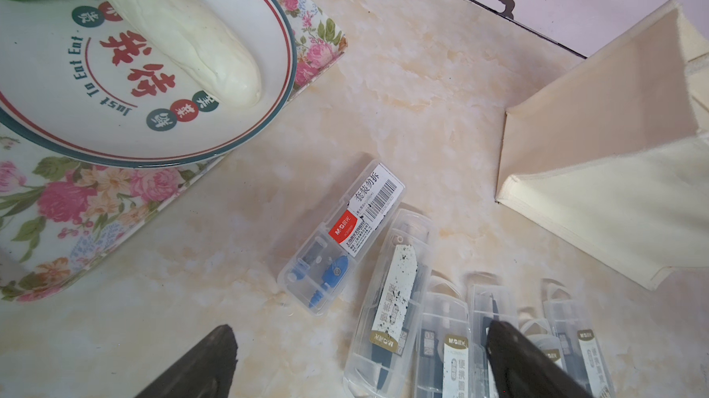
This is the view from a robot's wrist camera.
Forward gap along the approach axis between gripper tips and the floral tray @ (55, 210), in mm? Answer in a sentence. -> Measured along the approach axis, the fingertips are short of the floral tray @ (55, 210) by 79 mm.
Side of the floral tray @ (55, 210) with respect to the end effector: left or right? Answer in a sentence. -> In this image, the floral tray @ (55, 210) sits on the gripper's left.
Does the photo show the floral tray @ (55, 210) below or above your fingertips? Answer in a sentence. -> In the photo, the floral tray @ (55, 210) is above the fingertips.
